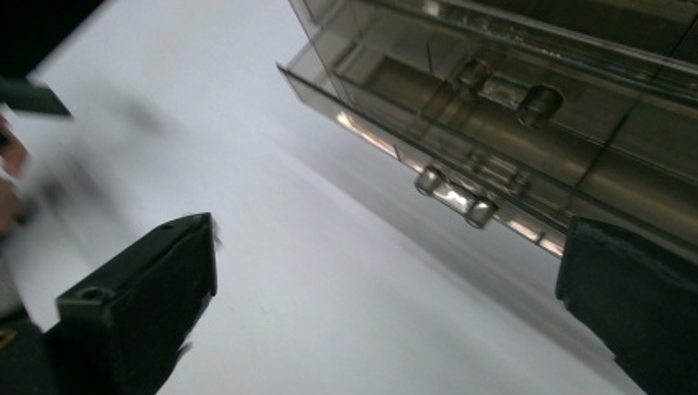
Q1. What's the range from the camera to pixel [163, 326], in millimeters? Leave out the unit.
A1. 68

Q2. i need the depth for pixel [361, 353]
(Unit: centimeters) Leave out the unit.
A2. 18.9

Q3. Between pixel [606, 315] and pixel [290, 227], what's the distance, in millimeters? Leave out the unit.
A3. 182

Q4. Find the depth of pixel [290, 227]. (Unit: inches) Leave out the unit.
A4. 9.1

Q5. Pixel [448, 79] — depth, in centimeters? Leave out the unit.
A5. 14.9

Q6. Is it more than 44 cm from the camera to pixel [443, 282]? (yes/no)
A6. no

